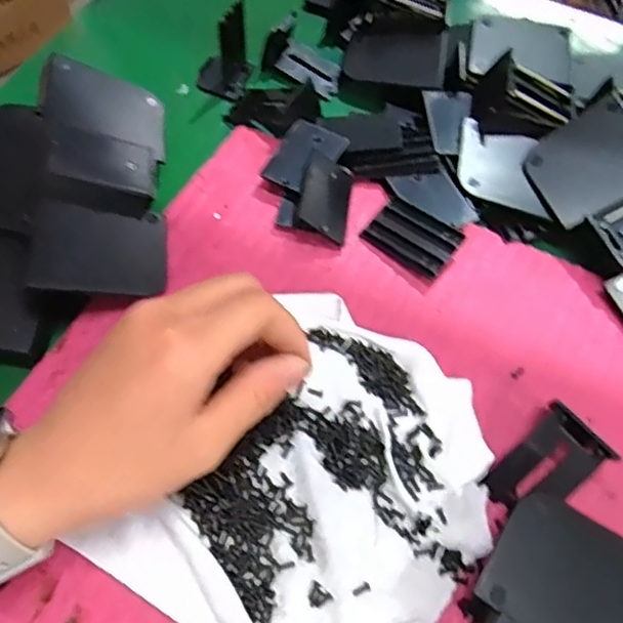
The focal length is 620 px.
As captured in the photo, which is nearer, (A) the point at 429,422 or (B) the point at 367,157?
(A) the point at 429,422

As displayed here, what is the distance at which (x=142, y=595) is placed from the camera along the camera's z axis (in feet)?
0.885

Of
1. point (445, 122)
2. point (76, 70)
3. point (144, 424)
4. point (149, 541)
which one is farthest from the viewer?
point (445, 122)

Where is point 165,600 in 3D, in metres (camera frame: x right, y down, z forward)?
(-0.064, 0.126, 0.269)

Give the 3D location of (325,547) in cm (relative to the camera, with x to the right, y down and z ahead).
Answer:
(0.6, 10.8, 28.2)

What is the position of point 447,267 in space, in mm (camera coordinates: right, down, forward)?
(81, -26, 368)

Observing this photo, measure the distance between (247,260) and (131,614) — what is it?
19.1 cm

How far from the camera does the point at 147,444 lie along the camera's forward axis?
234 millimetres

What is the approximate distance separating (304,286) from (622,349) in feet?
0.605

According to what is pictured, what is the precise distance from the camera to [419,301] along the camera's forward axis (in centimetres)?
35.8

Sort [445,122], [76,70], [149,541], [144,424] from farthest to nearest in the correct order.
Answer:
1. [445,122]
2. [76,70]
3. [149,541]
4. [144,424]

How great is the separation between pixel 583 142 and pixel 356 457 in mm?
246

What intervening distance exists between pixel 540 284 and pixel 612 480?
0.117 metres

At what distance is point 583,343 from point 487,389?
6.9cm

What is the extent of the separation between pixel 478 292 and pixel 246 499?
0.179 metres

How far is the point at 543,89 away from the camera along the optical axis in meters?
0.405

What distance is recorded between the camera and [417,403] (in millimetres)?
321

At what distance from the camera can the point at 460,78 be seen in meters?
0.419

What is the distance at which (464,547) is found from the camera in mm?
288

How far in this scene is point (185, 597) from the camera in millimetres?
269

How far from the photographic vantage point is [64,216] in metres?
0.329

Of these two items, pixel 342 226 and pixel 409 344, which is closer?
pixel 409 344

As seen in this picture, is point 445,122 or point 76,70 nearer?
point 76,70
